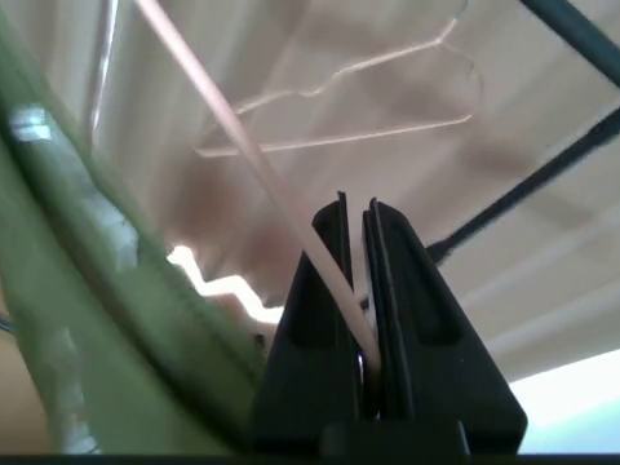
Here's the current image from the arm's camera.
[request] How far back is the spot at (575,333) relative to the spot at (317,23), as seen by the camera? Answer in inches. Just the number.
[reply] 19.5
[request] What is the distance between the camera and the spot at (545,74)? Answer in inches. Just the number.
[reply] 23.4
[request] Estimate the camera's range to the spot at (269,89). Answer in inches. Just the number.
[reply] 27.7
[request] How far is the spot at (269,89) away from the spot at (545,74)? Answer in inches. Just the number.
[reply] 16.8
